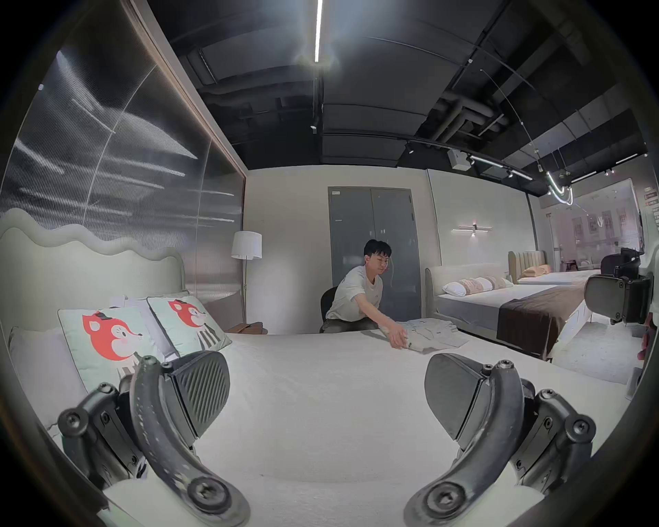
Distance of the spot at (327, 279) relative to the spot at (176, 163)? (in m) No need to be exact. Approximately 2.4 m
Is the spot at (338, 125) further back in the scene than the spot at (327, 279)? No
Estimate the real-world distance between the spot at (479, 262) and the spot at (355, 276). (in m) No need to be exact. Approximately 3.0 m
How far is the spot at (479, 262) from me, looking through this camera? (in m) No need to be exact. Approximately 3.0 m
